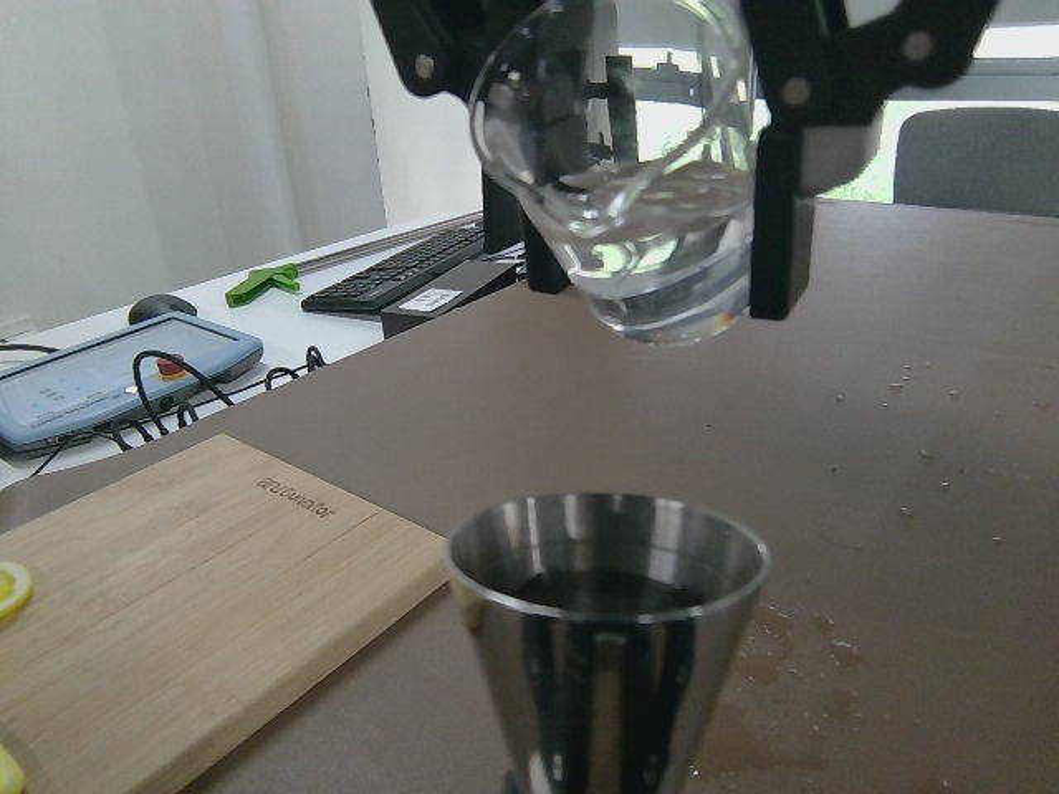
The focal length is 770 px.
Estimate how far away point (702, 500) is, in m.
0.483
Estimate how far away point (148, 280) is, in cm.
251.5
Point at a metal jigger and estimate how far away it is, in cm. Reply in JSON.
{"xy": [649, 602], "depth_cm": 13.0}
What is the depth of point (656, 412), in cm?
59.5
